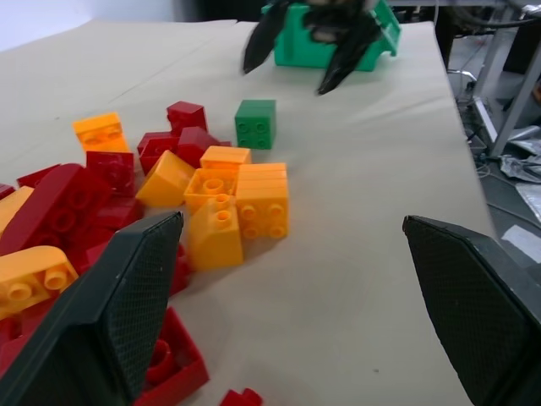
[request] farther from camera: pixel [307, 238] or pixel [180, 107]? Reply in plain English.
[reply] Pixel [180, 107] is more distant.
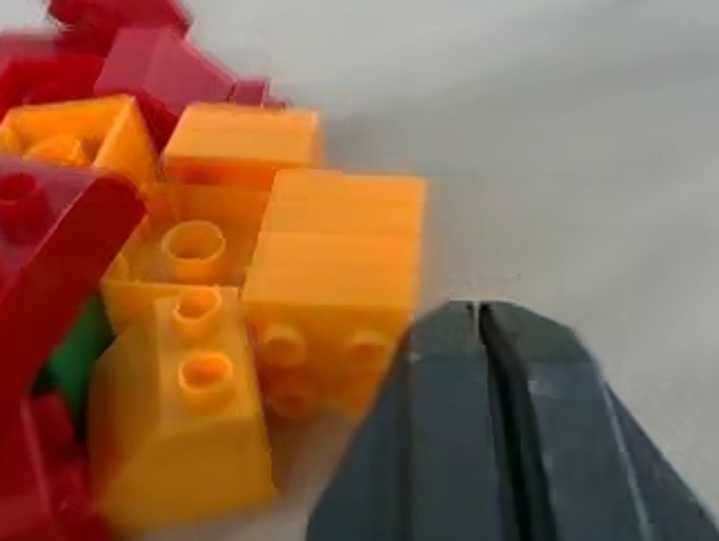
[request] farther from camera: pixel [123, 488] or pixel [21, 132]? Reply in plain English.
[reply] Pixel [21, 132] is more distant.
